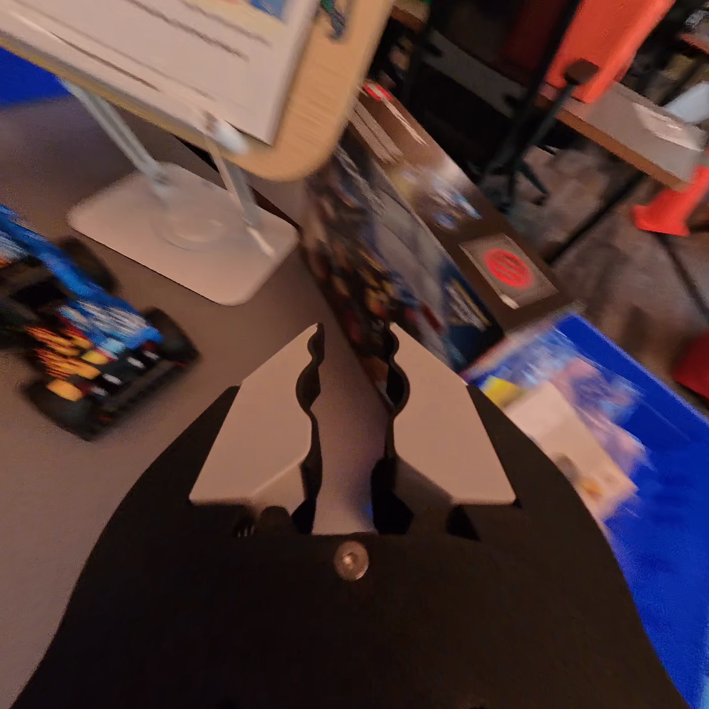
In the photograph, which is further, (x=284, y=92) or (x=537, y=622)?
(x=284, y=92)

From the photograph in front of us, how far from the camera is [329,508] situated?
0.275m

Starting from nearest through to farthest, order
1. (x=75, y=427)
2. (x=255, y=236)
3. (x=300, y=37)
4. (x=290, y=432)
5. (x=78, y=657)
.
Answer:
(x=78, y=657) → (x=290, y=432) → (x=300, y=37) → (x=75, y=427) → (x=255, y=236)

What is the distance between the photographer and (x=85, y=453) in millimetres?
253

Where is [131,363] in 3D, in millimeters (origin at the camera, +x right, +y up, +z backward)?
(-186, -8, -247)

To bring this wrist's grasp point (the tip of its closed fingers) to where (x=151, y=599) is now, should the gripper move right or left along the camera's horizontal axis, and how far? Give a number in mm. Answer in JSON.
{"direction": "left", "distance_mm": 31}

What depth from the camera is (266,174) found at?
23.5 centimetres

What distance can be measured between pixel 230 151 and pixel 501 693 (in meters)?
0.301

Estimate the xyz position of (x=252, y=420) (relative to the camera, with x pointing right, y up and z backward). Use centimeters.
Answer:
(-2.8, -1.8, -8.1)

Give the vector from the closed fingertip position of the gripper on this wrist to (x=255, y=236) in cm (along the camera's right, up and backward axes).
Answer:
(-12.8, 13.7, -23.1)

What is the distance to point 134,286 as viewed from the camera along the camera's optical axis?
33.3cm

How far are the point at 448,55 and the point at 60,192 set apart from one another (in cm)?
126.1

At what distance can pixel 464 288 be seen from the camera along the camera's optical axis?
18.0cm

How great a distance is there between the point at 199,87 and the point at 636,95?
2.059 m

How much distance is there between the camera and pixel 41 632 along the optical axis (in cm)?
20.2

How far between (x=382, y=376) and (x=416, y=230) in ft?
0.502

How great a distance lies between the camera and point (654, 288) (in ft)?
6.320

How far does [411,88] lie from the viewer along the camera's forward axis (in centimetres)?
114.9

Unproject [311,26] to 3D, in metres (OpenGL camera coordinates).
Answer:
(-0.030, 0.226, -0.205)

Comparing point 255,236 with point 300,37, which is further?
point 255,236

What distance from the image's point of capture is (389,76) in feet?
7.035

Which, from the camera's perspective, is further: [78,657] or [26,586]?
[26,586]

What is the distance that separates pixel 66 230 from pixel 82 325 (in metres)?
0.226

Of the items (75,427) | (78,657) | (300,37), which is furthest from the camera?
(75,427)

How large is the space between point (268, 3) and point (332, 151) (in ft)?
0.300

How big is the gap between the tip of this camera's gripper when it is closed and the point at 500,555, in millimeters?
116

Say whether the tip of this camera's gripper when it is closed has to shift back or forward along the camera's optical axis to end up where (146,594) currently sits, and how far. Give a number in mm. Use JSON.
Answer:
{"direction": "back", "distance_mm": 105}
